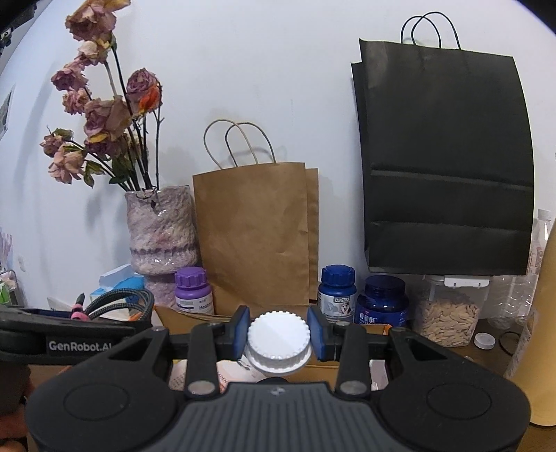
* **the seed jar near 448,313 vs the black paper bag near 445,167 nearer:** The black paper bag.
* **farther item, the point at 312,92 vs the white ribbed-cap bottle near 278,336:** The point at 312,92.
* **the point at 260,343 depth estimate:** 4.5 inches.
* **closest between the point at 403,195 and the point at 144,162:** The point at 403,195.
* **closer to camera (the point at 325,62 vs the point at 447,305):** The point at 447,305.
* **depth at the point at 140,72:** 10.5 inches.
